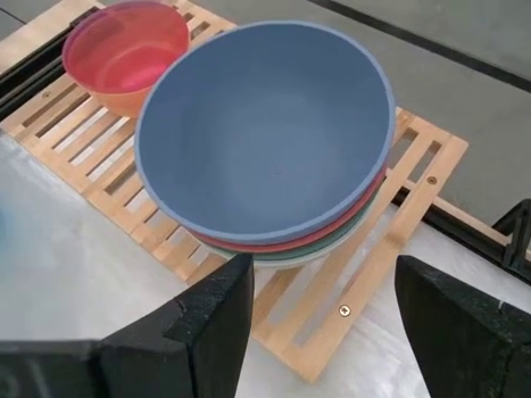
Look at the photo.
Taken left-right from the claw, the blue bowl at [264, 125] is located 1.2 inches left.
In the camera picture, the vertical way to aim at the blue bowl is up.
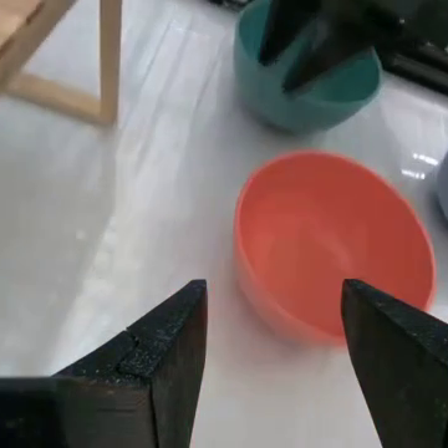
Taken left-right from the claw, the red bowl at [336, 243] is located 2.9 inches right.
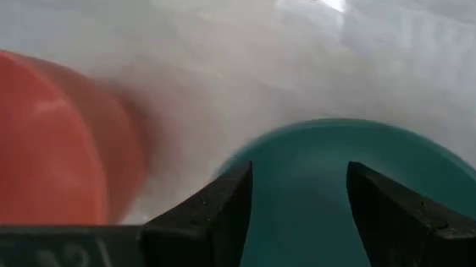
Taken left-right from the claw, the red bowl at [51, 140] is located 7.6 inches left.
